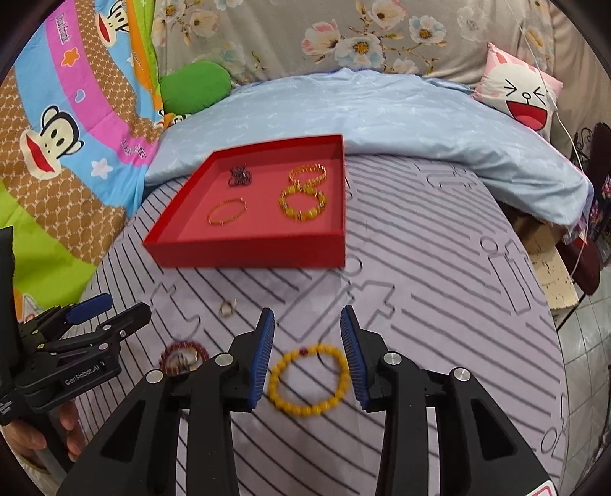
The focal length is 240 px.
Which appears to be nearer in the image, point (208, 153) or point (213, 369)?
point (213, 369)

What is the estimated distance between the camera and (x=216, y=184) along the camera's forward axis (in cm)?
39.2

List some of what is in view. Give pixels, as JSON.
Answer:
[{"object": "yellow bead bracelet", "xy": [309, 380]}]

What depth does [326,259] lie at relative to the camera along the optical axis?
8.85 inches

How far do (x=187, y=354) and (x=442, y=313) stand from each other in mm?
244

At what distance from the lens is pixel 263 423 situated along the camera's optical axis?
0.151 m

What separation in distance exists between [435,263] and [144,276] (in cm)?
36.4

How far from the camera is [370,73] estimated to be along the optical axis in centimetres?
77.7

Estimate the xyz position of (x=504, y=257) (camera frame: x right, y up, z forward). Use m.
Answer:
(0.232, 0.000, 0.206)

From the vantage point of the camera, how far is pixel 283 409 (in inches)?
6.18

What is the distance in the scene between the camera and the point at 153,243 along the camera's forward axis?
0.768 ft

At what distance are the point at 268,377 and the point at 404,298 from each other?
140mm

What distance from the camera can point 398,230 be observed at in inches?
10.14

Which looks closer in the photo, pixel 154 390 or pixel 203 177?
pixel 154 390

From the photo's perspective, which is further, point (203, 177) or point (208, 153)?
point (208, 153)

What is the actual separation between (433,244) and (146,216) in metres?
0.476

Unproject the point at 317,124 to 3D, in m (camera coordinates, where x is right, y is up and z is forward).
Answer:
(0.023, 0.274, 0.434)

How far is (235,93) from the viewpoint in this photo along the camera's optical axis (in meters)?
0.835
